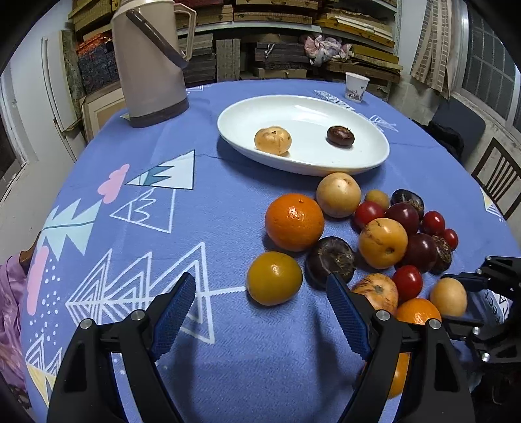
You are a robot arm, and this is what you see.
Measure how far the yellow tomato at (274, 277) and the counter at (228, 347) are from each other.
2.4 inches

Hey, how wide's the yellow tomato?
1.5 inches

